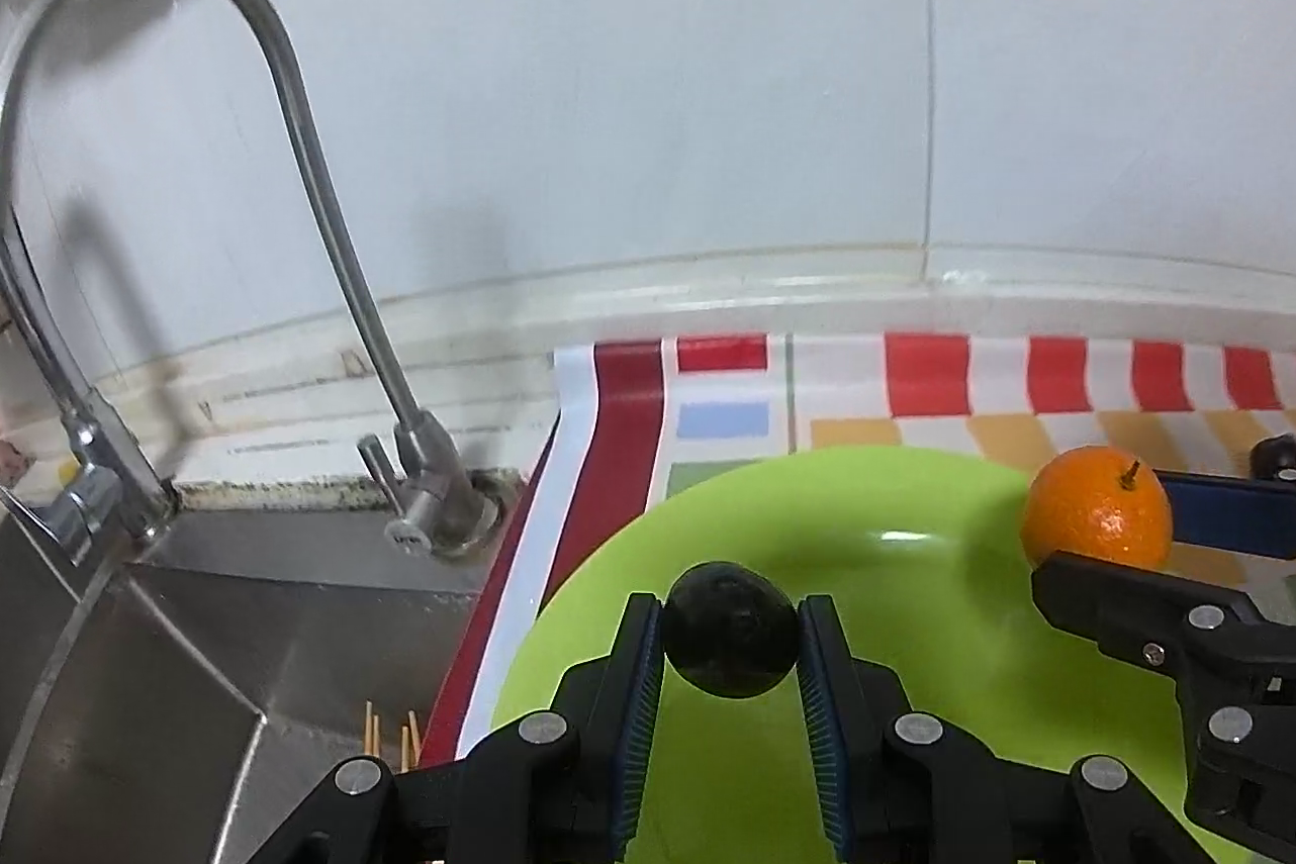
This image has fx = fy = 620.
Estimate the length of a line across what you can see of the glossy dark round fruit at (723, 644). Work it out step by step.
True size ~ 2.5 cm
Edge pixels: (701, 689), (758, 575)
Apparent size = sqrt((758 - 701)**2 + (689 - 575)**2) = 127 px
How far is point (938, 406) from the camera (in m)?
0.276
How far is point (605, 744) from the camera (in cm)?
7.7
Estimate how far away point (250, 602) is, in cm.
24.2
